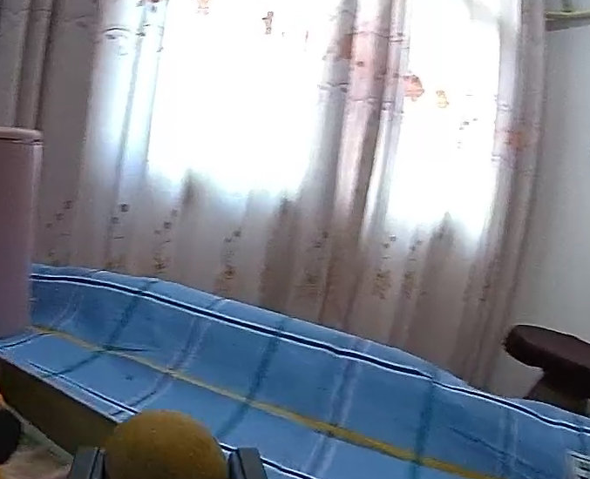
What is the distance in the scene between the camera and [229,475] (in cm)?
10.5

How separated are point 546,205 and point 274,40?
169.9 centimetres

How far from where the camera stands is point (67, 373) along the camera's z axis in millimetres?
427

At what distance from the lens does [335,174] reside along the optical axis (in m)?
1.540

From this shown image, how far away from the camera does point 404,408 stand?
1.437 ft

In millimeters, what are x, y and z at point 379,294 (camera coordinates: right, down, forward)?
(298, 185, 1854)

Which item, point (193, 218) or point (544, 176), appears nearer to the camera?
point (193, 218)

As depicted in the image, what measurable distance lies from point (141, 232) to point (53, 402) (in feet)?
3.159

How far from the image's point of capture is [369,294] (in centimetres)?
182.2

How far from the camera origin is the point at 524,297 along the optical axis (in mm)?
2472

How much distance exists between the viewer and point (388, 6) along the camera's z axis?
162.2 cm

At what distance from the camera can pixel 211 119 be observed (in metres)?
1.334

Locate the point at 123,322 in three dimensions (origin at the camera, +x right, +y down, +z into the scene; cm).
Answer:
(-17.5, 8.4, 52.2)

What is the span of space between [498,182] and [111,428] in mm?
2242

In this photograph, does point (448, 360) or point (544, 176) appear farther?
point (544, 176)

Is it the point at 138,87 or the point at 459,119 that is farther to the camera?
the point at 459,119

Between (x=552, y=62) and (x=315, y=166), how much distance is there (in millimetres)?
1736

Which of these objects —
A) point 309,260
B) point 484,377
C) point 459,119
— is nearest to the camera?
point 309,260

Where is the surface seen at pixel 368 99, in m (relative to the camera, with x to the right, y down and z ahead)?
(0.240, -0.435, 1.627)

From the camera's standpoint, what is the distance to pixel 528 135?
91.48 inches

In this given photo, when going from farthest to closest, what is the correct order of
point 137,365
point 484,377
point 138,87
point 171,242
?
point 484,377
point 171,242
point 138,87
point 137,365

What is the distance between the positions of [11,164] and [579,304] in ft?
8.123

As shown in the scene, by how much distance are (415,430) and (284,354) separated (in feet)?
0.458
